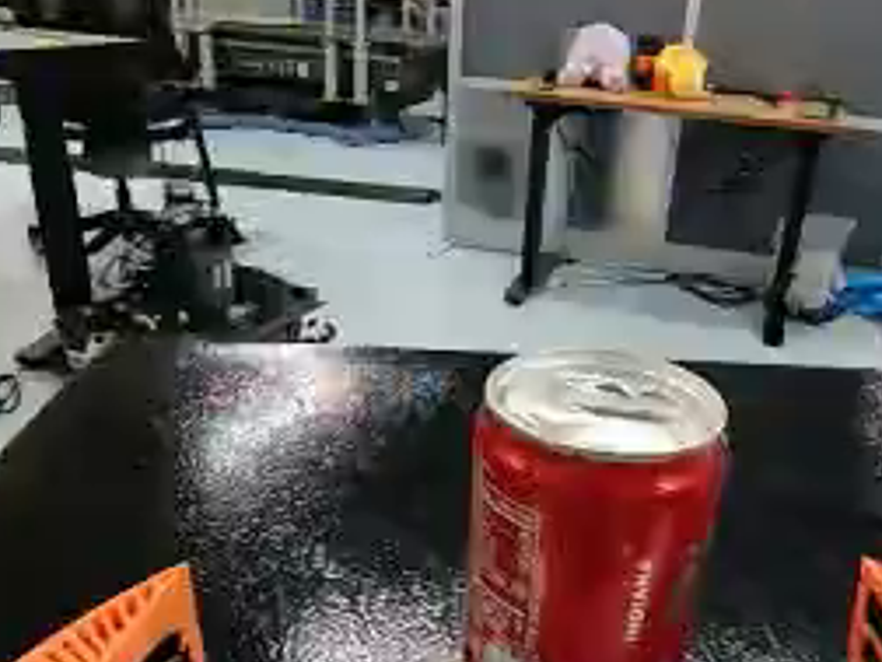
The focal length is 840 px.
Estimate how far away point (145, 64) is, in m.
2.215
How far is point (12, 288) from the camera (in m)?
2.695
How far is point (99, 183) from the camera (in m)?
4.001
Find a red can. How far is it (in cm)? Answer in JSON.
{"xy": [603, 457], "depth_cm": 17.8}
